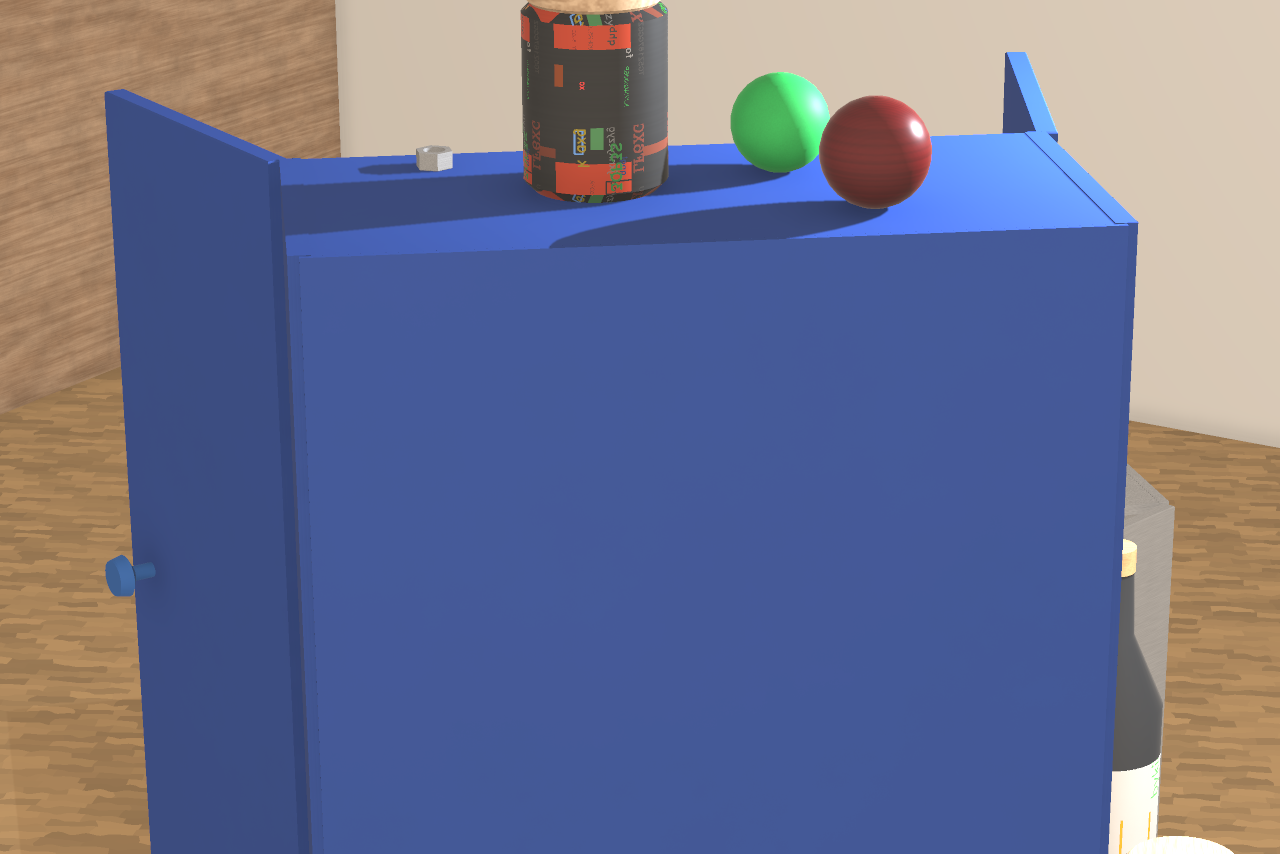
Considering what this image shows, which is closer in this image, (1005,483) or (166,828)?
(1005,483)

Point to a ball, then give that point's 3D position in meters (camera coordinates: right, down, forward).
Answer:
[875,152], at (0.126, -0.147, 1.717)

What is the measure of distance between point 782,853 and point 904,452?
24.7 cm

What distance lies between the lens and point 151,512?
2093 mm

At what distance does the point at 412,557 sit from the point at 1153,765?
69.7 cm

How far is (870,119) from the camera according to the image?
1721 mm

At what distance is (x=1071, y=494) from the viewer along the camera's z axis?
176.7 cm

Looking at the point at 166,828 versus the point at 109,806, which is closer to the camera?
the point at 166,828

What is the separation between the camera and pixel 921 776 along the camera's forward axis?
1.81 m

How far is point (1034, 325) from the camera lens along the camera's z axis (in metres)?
1.73

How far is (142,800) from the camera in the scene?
14.138ft

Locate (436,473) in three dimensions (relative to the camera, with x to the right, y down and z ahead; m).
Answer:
(-0.109, 0.025, 1.716)

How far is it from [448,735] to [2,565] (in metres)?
3.48

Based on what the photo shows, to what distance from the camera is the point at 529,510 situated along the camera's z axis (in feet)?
5.67

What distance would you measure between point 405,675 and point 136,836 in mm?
2545

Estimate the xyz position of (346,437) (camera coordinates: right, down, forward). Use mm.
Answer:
(-156, 6, 1703)

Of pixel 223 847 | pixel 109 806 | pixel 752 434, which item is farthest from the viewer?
pixel 109 806

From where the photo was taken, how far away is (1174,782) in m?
4.34
